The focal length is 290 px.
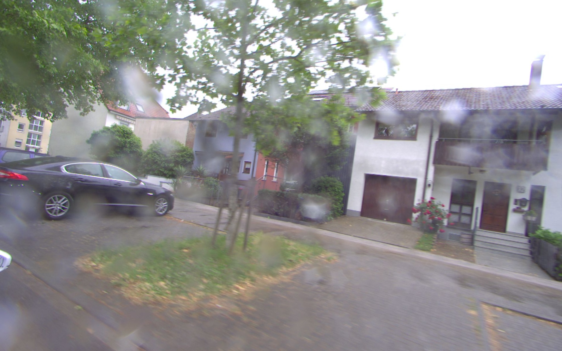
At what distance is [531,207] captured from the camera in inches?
478

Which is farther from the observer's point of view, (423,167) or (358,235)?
(423,167)

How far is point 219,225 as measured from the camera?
892cm

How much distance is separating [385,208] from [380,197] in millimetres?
577

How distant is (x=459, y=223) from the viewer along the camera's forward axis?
13395 millimetres

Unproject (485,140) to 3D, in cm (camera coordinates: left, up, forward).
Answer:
(-840, 172, 1197)

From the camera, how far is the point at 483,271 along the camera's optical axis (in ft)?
25.0

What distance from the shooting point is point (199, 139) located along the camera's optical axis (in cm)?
2460

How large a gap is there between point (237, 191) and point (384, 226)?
360 inches

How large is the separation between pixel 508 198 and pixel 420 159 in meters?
3.96

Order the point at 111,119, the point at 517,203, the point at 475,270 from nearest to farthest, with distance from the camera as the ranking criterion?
the point at 475,270, the point at 517,203, the point at 111,119

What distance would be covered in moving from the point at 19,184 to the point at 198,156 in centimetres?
1923

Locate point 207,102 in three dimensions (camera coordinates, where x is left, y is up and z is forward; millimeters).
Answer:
(1817, 1900, 7022)

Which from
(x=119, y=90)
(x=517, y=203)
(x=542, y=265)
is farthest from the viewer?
(x=119, y=90)

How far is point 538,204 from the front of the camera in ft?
39.5

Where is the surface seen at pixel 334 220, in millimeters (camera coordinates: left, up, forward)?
(-2415, -1652, 13337)

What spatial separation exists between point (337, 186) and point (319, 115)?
8.77 metres

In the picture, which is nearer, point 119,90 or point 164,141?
point 119,90

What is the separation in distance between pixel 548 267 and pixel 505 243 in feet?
9.73

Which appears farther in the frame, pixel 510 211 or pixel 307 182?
pixel 307 182

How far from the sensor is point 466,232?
43.2ft

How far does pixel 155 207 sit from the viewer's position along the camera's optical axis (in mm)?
8990

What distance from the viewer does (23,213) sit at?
7040 mm
